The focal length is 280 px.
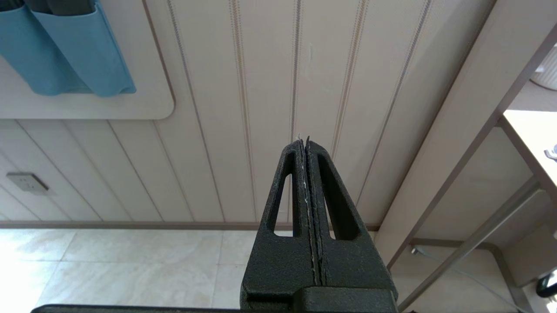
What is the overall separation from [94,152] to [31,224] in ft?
1.921

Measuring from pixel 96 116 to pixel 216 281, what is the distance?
0.625 meters

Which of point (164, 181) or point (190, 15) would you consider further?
point (164, 181)

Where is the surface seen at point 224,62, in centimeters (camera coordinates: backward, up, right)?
(-61.2, 20.7, -11.8)

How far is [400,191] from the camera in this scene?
89.1 cm

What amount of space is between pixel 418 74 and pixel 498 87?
182 millimetres

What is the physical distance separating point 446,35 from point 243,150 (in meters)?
0.540

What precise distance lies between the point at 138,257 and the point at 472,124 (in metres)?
1.072

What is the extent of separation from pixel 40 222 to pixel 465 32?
148.1cm

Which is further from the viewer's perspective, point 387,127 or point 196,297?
point 196,297

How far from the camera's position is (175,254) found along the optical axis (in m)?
1.017

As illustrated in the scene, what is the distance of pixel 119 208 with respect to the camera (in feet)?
3.287

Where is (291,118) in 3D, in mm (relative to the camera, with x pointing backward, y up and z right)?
(-721, 102, 29)

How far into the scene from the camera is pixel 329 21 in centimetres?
54.7

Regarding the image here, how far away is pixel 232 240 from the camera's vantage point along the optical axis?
106.0cm

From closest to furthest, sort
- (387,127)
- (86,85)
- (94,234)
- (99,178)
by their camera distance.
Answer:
(86,85) < (387,127) < (99,178) < (94,234)

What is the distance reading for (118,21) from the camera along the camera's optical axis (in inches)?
21.16

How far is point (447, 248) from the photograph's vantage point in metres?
1.050

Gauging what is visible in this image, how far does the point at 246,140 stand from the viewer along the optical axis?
0.775 m

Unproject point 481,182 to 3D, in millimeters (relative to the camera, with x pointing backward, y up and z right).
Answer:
(-797, -68, 567)

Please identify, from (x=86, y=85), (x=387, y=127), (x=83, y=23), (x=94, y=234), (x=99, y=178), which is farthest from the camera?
(x=94, y=234)

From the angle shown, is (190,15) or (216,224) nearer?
(190,15)

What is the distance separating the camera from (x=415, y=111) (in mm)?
697
